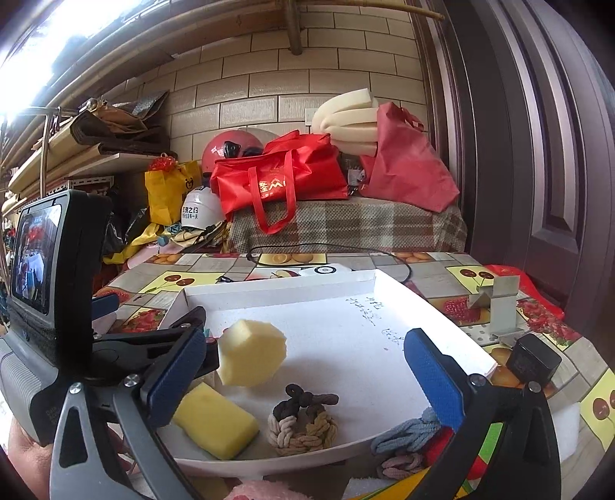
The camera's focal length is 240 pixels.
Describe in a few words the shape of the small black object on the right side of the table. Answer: Roughly a cube
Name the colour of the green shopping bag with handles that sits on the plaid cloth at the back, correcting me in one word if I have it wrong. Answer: Red
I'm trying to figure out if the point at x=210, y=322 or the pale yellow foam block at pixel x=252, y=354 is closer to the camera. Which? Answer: pale yellow foam block at pixel x=252, y=354
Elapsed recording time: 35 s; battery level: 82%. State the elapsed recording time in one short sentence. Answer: The elapsed recording time is 35 seconds.
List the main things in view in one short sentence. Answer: There is a white shallow box with two yellow foam blocks and a knotted rope in it, a patterned tablecloth, red bags, a helmet, a small black block and a gripper with a screen.
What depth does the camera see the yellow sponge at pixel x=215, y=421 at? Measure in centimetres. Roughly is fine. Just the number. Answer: 13
